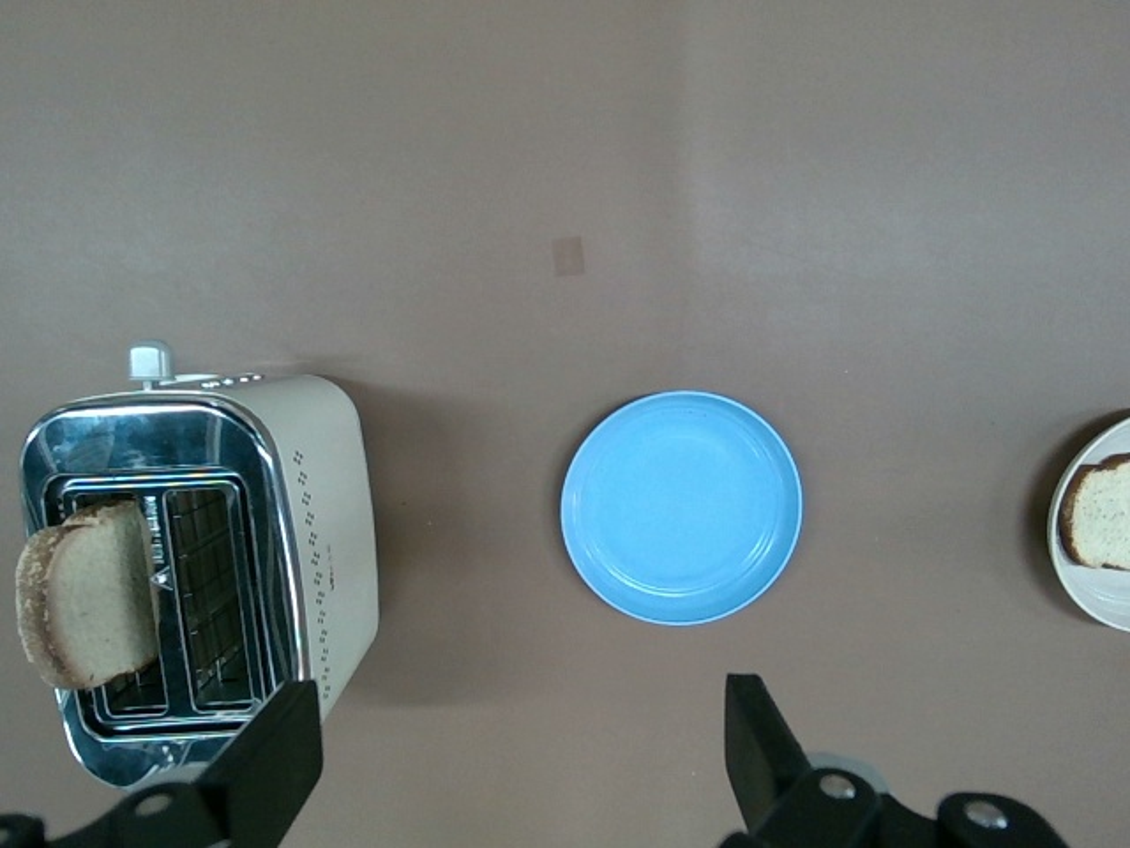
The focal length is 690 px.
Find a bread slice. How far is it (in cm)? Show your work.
Position in the image: (83, 590)
Edges: (79, 511), (92, 685)
Apparent size = sqrt((92 - 79)^2 + (685 - 511)^2) = 174 px
True size: about 9.8 cm
Depth = focal length * true size / apparent size = 690 * 9.8 / 174 = 38.9 cm
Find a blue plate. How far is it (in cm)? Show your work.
Position in the image: (680, 499)
Edges: (562, 507), (800, 507)
Apparent size = 800 - 562 = 238 px
True size: about 19.7 cm
Depth = focal length * true size / apparent size = 690 * 19.7 / 238 = 57.1 cm
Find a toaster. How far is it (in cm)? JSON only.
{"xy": [244, 472], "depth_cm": 38.9}
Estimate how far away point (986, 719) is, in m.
0.618
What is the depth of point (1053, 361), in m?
0.566
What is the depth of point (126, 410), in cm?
38.2
